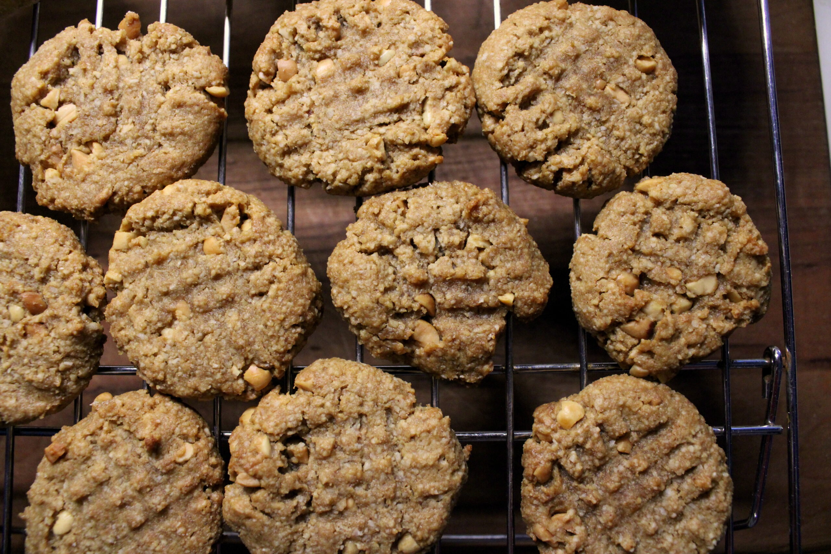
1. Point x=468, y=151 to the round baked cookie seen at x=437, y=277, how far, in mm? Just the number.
75
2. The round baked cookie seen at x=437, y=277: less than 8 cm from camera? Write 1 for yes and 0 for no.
0
